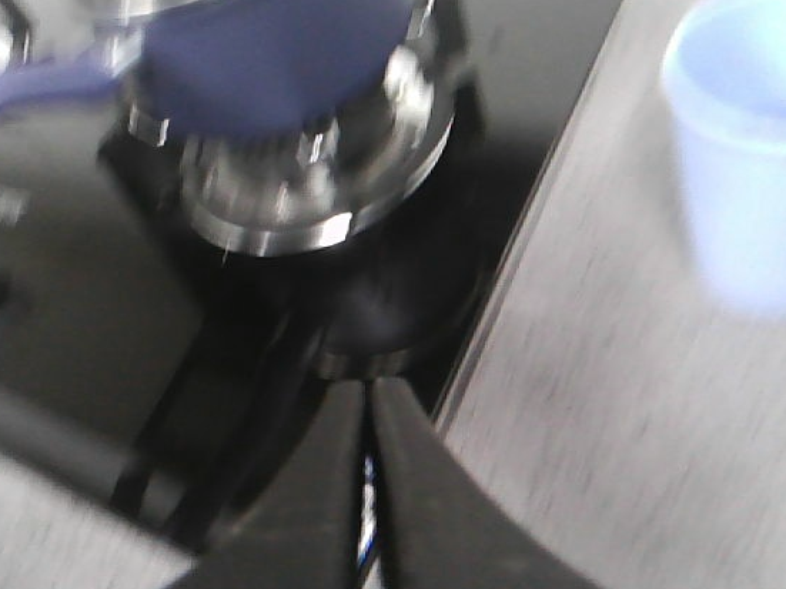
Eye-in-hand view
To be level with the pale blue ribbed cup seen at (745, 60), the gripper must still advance 18 cm.
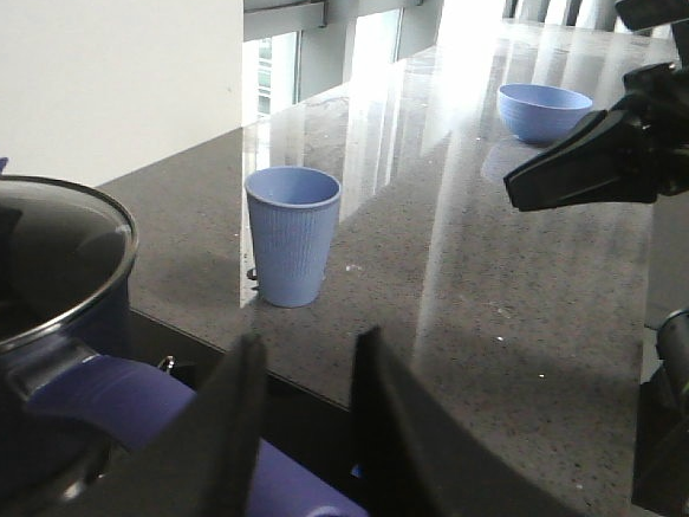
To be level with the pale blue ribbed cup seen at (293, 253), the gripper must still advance 34 cm.
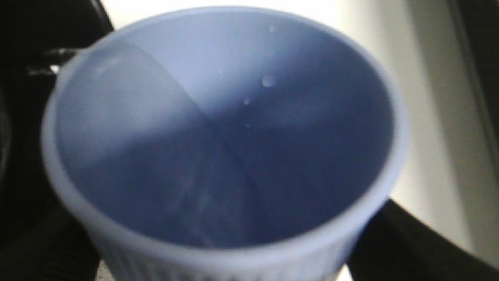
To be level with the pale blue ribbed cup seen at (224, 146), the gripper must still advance 3 cm.
